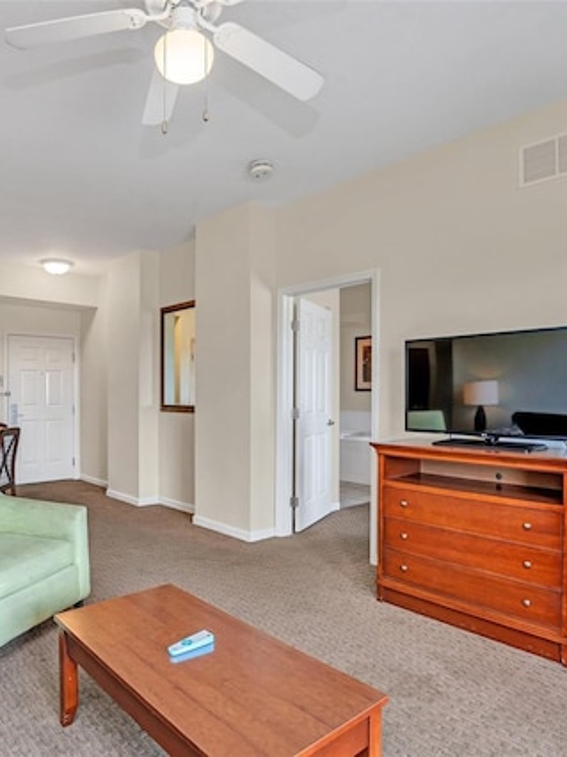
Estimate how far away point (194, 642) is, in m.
1.649
